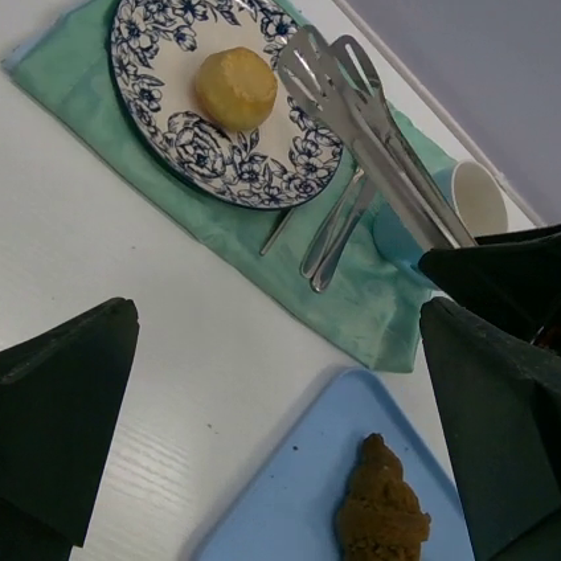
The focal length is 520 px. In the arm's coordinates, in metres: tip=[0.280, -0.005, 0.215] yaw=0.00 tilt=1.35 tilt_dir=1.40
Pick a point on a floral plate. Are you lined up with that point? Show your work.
Floral plate: at (184, 12)
Going straight down, the gripper lands at: (76, 389)
Error right in the image ≈ 0.030 m
Error up in the image ≈ 0.297 m
Image right, in the arm's axes = (cos(yaw), sin(yaw)) = (cos(0.00), sin(0.00)) = (1.000, 0.000)
Image up, in the arm's axes = (-sin(yaw), cos(yaw)) = (0.000, 1.000)
Move = error right × image right + error up × image up = 0.030 × (1.000, 0.000) + 0.297 × (0.000, 1.000) = (0.030, 0.297) m
Goal = tip + move = (0.280, -0.005) + (0.030, 0.297) = (0.310, 0.292) m
Length of the move = √(0.030² + 0.297²) = 0.299 m
Lined up (within 0.02 m)? 0.299 ≥ 0.02, so no
